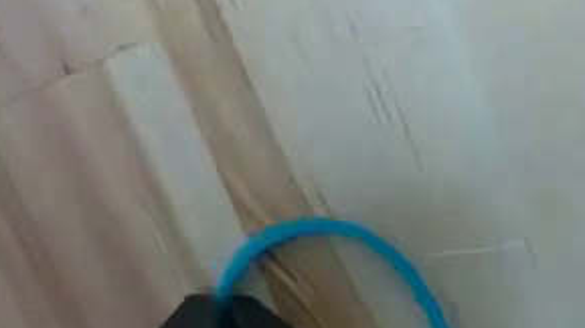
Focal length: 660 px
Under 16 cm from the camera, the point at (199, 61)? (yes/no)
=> yes
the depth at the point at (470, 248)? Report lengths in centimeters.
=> approximately 10.1 cm
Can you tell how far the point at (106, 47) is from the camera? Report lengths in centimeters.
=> approximately 8.6 cm
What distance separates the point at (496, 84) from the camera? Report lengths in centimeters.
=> approximately 9.9 cm
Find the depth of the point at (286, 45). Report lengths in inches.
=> approximately 3.6 in
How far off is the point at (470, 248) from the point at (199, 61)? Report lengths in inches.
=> approximately 1.9 in
